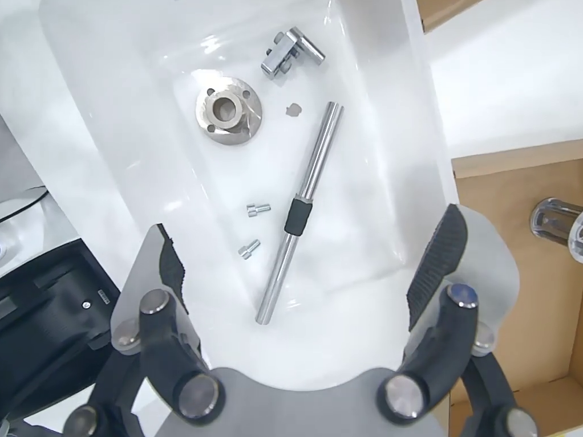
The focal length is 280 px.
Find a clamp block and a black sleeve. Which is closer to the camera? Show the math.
Clamp block: at (288, 56), depth ≈ 23.3 cm
Black sleeve: at (300, 212), depth ≈ 26.0 cm
Compare the depths: 23.3 < 26.0
Closer to the camera: clamp block
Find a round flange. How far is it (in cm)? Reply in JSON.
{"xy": [228, 114], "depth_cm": 23.6}
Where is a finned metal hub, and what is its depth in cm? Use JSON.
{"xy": [582, 231], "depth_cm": 23.6}
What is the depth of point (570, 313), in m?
0.311
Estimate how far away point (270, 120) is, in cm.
25.2
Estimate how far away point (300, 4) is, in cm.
23.2
